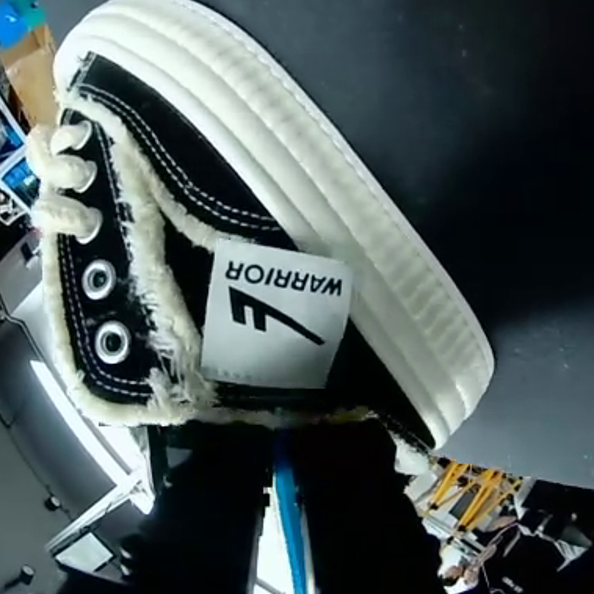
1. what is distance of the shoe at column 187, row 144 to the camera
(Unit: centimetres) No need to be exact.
Approx. 9 cm.
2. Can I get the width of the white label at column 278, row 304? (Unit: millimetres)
Approx. 33 mm.
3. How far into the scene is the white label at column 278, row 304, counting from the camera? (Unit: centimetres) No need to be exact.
Approx. 8 cm.
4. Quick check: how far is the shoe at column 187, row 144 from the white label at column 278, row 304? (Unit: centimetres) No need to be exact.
Approx. 5 cm.
